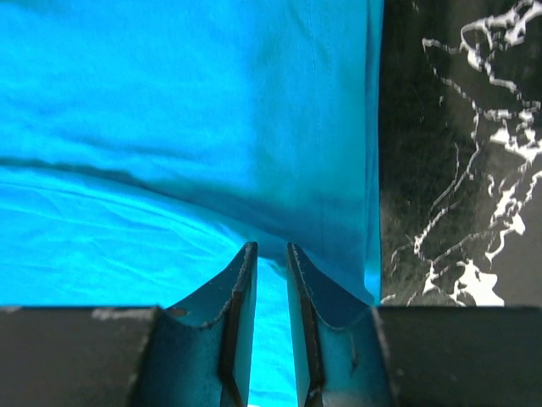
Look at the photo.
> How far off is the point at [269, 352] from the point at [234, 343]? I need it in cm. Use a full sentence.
The point at [269, 352] lies at a distance from the point at [234, 343] of about 18.5 cm.
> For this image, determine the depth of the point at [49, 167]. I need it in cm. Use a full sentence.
The z-distance from the camera to the point at [49, 167] is 19.7 cm.
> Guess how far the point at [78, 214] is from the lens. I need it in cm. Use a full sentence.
From where the picture was taken, the point at [78, 214] is about 20.8 cm away.
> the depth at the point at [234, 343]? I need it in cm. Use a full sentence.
The estimated depth of the point at [234, 343] from the camera is 6.4 cm.
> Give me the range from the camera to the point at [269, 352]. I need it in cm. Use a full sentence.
From the viewpoint of this photo, the point at [269, 352] is 23.2 cm away.
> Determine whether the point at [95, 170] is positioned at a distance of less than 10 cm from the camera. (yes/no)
No
